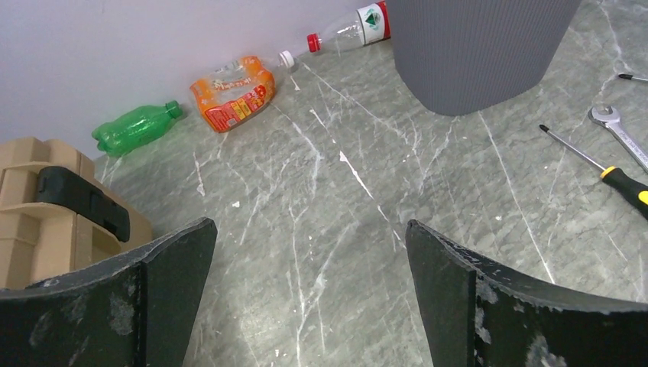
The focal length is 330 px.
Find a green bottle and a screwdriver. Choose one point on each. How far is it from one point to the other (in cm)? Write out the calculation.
Green bottle: at (144, 124), depth ≈ 61.0 cm
Screwdriver: at (633, 190), depth ≈ 36.3 cm
Difference across the image ≈ 68.7 cm
Depth difference = 61.0 - 36.3 = 24.7 cm
Straight-line distance = sqrt(difference across the image^2 + depth difference^2) = sqrt(68.7^2 + 24.7^2) = 73.0 cm
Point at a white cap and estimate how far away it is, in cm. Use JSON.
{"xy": [286, 57], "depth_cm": 60.3}
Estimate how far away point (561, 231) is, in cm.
37.7
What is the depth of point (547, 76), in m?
0.50
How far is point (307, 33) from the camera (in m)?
0.65
